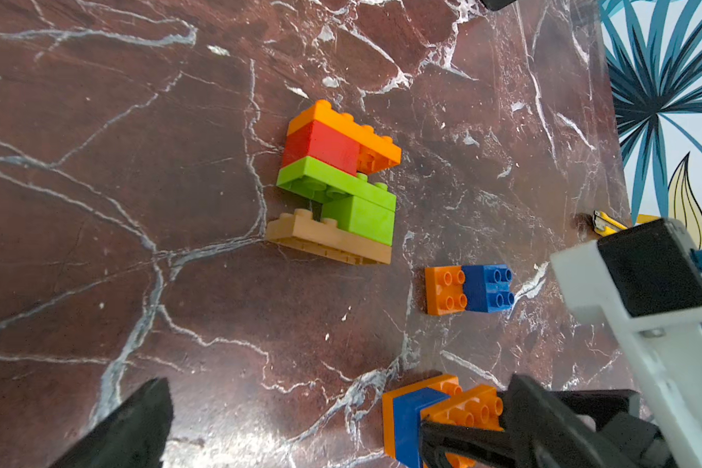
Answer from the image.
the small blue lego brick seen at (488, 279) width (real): 3.7 centimeters
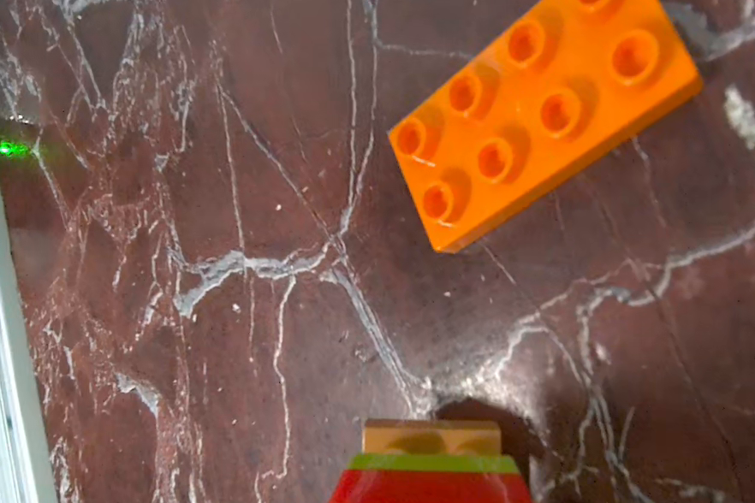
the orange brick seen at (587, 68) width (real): 3.1 centimeters
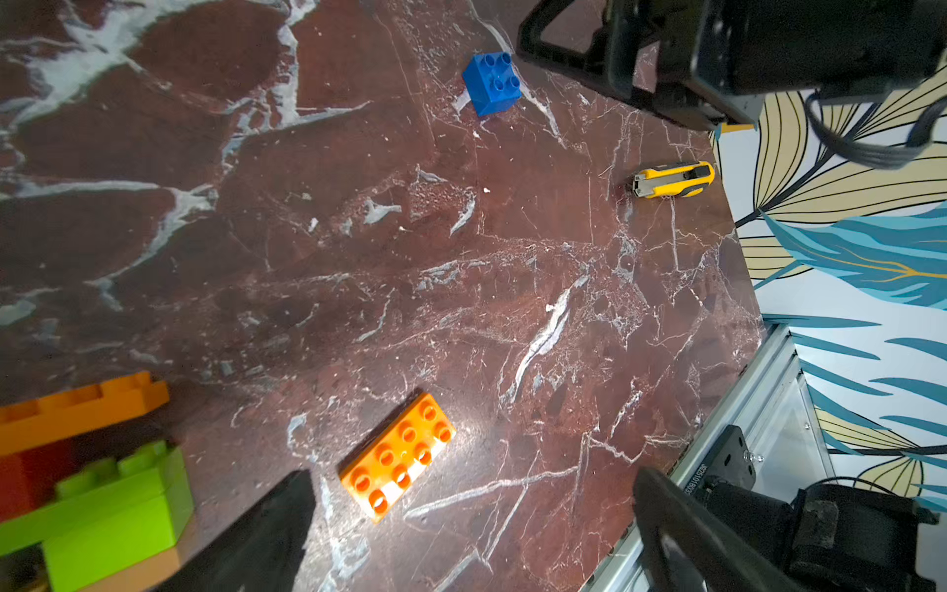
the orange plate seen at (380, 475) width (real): 3.3 centimeters
